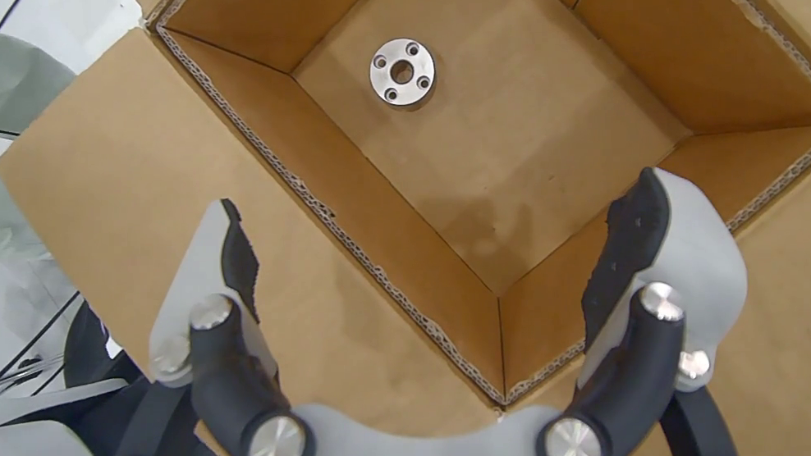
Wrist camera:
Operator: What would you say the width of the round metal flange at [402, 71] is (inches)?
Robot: About 2.2 in
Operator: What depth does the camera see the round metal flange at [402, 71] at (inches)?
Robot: About 13.5 in
